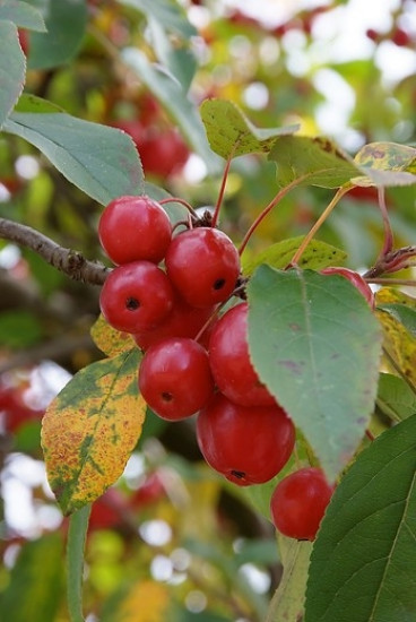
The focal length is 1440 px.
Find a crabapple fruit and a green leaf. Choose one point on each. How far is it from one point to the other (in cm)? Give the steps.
Crabapple fruit: at (244, 440), depth ≈ 29.6 cm
Green leaf: at (315, 356), depth ≈ 27.0 cm
Difference in the image plane ≈ 2.2 cm
Depth difference = 29.6 − 27.0 = 2.6 cm
Total distance = √(difference in the image plane² + depth difference²) = √(2.2² + 2.6²) = 3.4 cm
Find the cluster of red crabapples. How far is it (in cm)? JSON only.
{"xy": [204, 352], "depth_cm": 30.2}
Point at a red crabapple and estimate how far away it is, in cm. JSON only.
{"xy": [235, 360], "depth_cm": 28.4}
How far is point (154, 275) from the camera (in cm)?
30.6
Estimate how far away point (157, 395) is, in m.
0.30
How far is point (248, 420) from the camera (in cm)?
29.6
